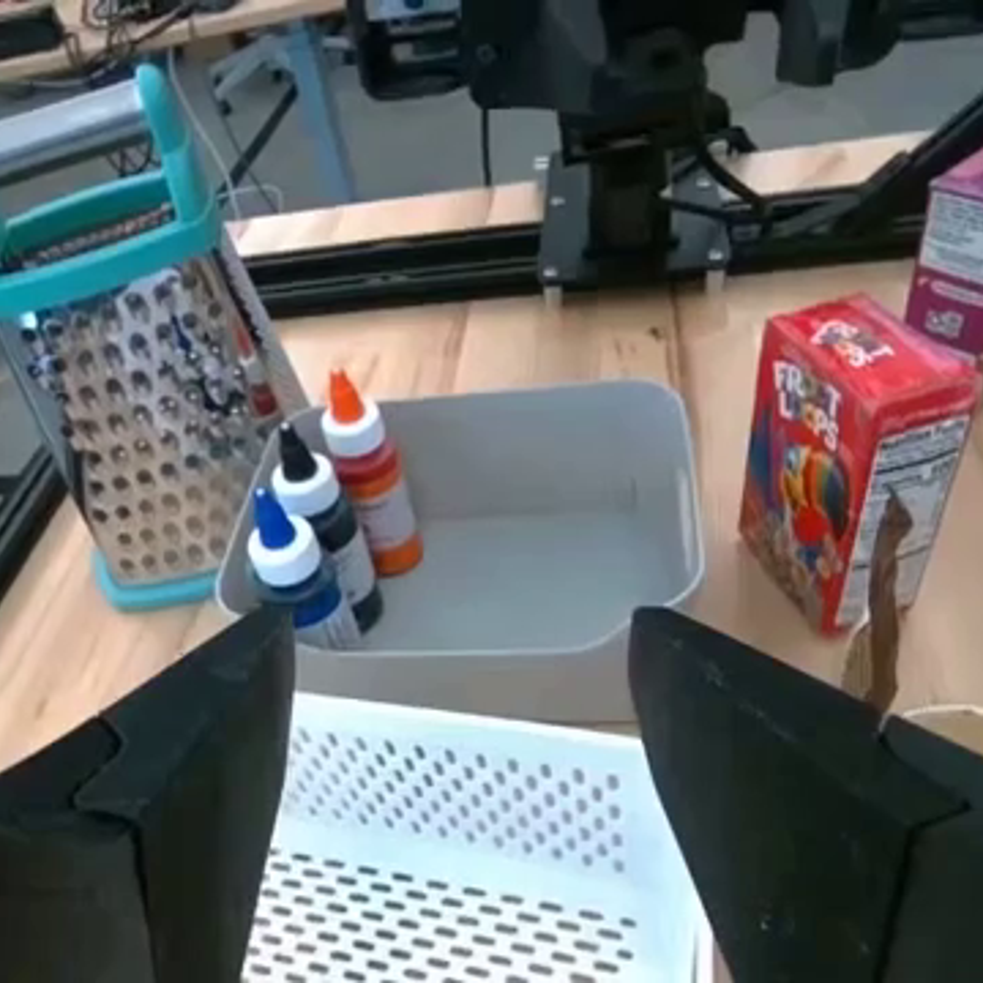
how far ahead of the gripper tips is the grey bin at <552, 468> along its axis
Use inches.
13.0 inches
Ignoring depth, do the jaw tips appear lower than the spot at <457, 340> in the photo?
yes
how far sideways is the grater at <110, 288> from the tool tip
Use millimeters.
left by 132 millimeters
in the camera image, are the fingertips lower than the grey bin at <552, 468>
yes
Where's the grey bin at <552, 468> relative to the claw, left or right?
right
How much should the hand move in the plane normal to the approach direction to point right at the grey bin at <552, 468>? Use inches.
right by 2.9 inches, down by 3.2 inches
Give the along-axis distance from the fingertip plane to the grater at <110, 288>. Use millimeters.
296 millimeters
